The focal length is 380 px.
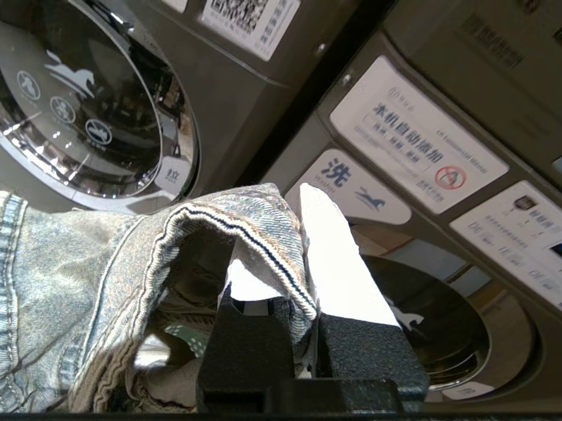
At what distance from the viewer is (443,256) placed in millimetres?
562

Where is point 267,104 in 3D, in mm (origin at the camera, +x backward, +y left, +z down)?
(-542, 19, -149)

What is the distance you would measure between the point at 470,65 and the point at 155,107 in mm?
445

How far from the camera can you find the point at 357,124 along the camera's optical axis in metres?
0.478

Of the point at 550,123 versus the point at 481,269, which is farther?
the point at 481,269

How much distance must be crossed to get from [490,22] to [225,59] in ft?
0.977

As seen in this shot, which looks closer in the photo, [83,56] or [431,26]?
[431,26]

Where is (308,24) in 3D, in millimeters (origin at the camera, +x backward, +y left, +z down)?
(-441, -31, -212)

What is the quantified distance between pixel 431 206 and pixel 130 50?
47.0 cm

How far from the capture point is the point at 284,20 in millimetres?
443

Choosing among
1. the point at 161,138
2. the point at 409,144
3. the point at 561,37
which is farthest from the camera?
the point at 161,138

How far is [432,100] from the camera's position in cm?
42.2

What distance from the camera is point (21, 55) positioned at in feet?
2.072

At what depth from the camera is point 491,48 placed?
36.8cm

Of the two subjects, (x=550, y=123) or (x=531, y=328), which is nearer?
(x=550, y=123)

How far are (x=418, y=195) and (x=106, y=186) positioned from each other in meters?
0.626

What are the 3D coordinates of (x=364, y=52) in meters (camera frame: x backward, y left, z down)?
(-0.443, -0.094, -0.179)

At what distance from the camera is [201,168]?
2.207ft

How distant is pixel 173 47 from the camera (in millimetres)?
509

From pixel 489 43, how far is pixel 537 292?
0.345 meters

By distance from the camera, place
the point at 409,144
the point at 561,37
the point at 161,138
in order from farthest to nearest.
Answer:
the point at 161,138, the point at 409,144, the point at 561,37

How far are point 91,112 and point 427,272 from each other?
0.629 meters

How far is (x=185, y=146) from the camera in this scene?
0.645 metres
